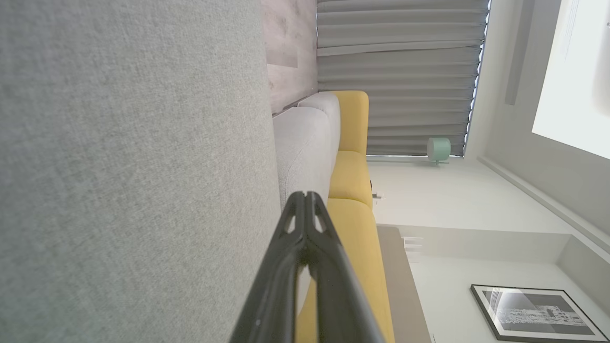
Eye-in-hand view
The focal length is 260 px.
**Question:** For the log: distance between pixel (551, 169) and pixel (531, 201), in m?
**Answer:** 0.370 metres

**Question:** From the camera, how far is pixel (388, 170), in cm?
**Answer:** 320.3 centimetres

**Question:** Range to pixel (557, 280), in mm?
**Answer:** 1749 millimetres

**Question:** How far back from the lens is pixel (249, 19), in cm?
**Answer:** 28.4 centimetres

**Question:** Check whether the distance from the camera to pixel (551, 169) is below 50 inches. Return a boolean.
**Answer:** false

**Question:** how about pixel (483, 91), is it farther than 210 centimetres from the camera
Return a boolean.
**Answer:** true

